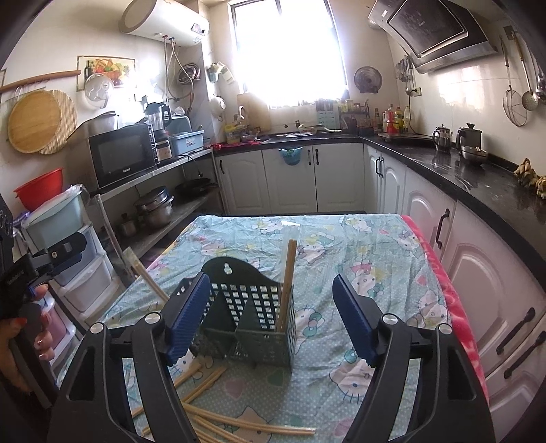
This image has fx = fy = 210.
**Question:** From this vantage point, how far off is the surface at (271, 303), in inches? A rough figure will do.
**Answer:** Roughly 11 inches

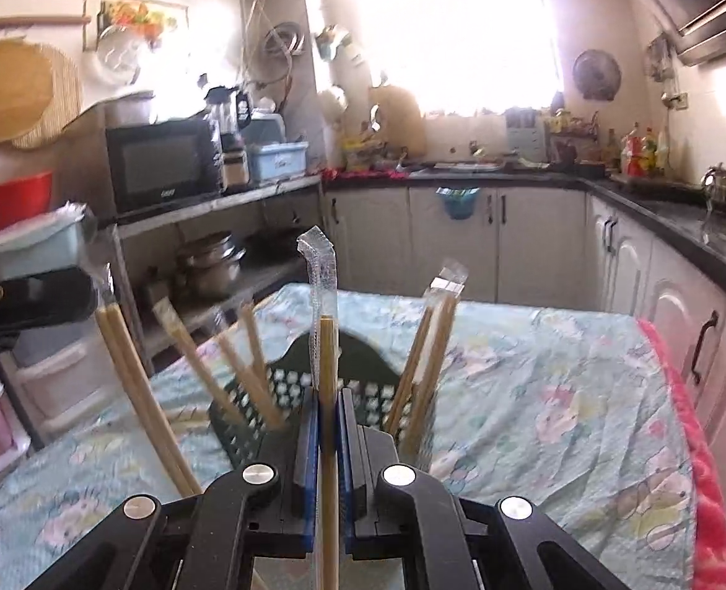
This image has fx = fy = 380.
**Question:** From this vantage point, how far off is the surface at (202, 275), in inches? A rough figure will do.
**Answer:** Roughly 48 inches

